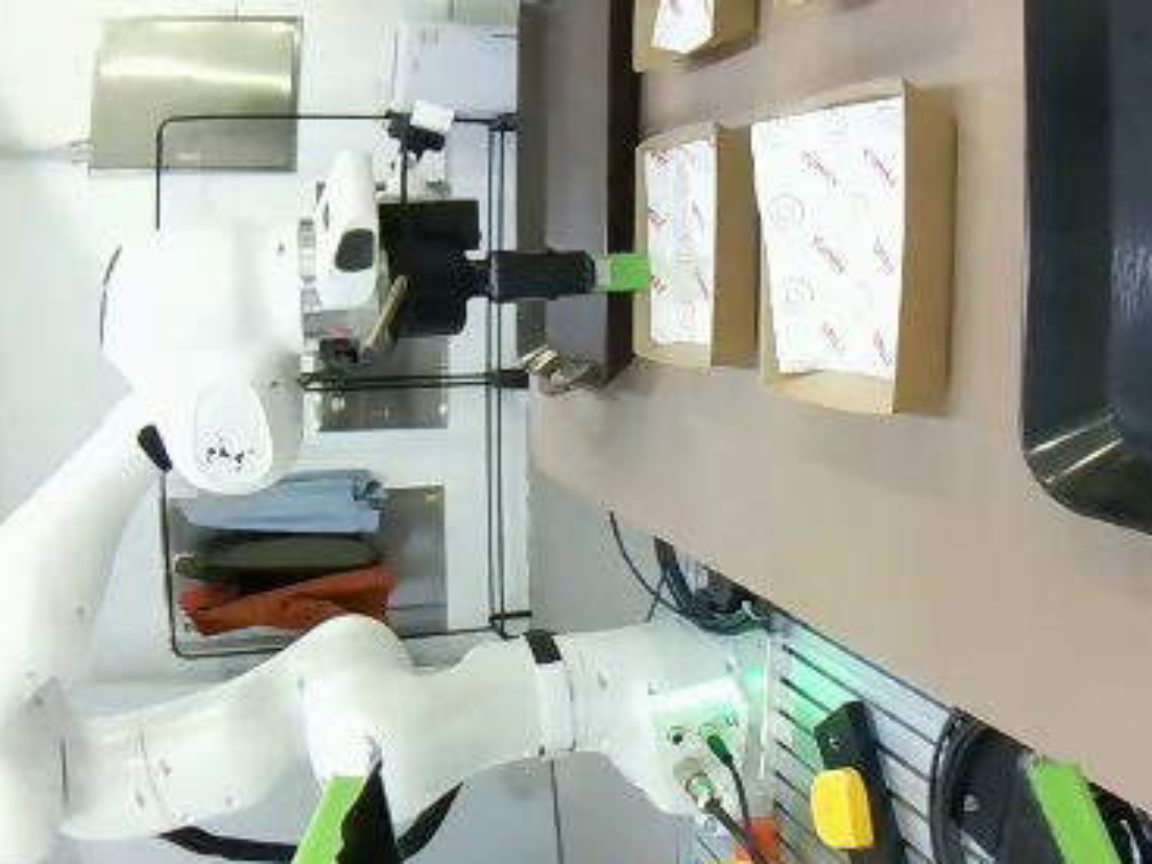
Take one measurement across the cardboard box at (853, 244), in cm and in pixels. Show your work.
Actual size ≈ 14.9 cm
Edges: (853, 89), (853, 411)
Size in pixels = 411 - 89 = 322 px
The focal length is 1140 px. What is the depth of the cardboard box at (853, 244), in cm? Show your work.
Distance = focal length * actual size / size in pixels = 1140 * 14.9 / 322 = 52.8 cm
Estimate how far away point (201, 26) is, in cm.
350.4
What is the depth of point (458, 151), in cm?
387.5
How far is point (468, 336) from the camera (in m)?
4.093
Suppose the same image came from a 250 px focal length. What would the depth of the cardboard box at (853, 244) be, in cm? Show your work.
Distance = focal length * actual size / size in pixels = 250 * 14.9 / 322 = 11.6 cm
